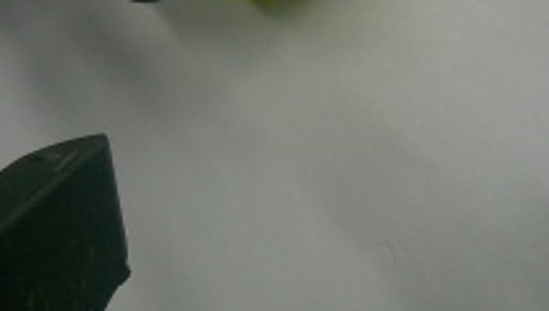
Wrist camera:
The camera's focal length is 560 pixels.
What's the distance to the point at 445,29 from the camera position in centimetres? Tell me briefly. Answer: The camera is 14.7 cm from the point at 445,29.
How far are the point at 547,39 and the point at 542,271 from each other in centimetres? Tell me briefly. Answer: The distance is about 6.0 cm.
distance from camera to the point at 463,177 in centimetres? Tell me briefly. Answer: Approximately 13.1 cm.
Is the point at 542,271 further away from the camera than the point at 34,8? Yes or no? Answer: No
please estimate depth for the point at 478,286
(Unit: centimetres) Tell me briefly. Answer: I'd estimate 12.0 cm.
